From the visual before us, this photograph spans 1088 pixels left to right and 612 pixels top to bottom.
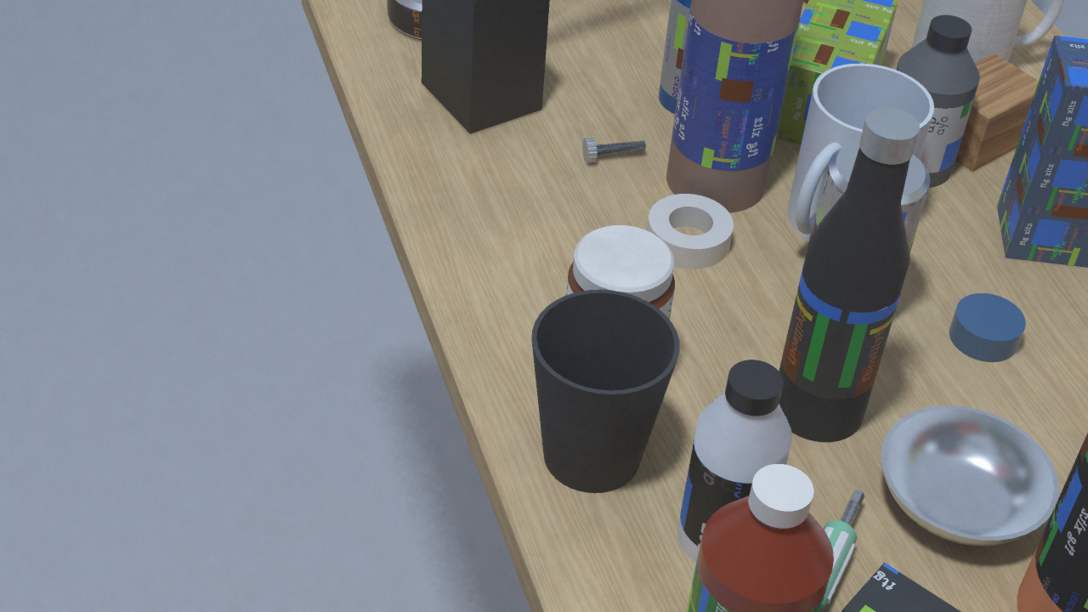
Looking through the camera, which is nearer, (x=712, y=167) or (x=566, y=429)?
(x=566, y=429)

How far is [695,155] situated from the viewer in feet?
3.726

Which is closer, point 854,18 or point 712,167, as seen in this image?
point 712,167

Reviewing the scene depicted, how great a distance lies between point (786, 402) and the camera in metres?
0.997

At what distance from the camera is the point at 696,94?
110.5 cm

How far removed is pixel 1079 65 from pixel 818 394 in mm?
301

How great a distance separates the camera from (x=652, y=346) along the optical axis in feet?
3.099

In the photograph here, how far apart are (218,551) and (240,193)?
714mm

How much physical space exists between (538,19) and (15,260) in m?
1.429

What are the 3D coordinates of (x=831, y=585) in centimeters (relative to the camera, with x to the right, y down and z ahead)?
(16.5, 16.0, 89.9)

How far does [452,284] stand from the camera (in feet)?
3.573

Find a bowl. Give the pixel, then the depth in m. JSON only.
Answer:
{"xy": [969, 475], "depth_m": 0.983}

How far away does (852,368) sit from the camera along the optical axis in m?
0.956

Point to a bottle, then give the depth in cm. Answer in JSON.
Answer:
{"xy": [764, 550], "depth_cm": 76.8}

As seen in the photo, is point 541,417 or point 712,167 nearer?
point 541,417

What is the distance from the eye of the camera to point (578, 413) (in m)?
0.900

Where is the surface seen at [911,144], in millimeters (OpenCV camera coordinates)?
(202, -89, 861)

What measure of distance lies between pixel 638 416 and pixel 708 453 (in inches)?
2.25

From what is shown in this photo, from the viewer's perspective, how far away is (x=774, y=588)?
77.1cm
